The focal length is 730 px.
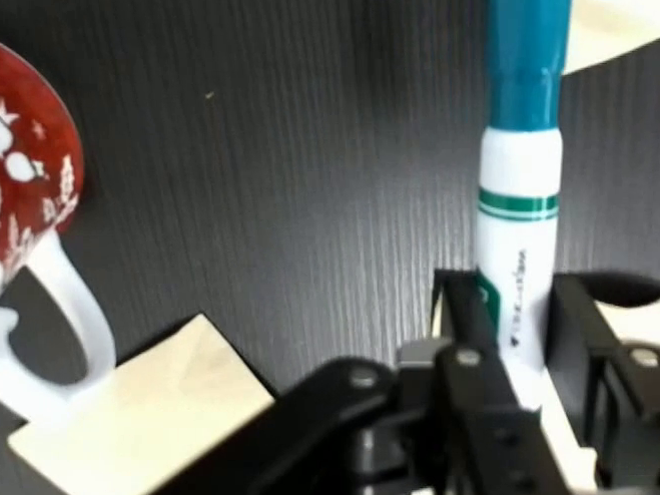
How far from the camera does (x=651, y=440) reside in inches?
4.04

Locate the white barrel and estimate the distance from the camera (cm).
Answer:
(518, 242), 15.5 cm

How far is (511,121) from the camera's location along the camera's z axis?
0.490 ft

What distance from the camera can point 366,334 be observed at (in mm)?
311

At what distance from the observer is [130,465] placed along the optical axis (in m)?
0.341

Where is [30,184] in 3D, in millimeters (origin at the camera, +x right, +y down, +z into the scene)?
(-89, -19, 226)

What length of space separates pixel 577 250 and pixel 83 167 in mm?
192

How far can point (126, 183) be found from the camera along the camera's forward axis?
0.919 feet

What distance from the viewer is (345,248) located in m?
0.292

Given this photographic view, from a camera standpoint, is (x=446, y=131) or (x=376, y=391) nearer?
(x=376, y=391)

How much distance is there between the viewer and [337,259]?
0.967 feet

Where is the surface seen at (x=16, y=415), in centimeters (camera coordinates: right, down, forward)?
(-13.7, 7.4, 33.3)

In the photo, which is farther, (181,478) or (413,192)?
(413,192)

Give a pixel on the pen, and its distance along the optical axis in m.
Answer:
(521, 168), 0.150 m

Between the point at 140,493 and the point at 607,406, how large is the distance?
0.898 feet

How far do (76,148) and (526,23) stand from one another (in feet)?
0.567

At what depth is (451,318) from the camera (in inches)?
5.88

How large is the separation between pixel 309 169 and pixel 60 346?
5.12 inches

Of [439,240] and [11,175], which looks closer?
[11,175]
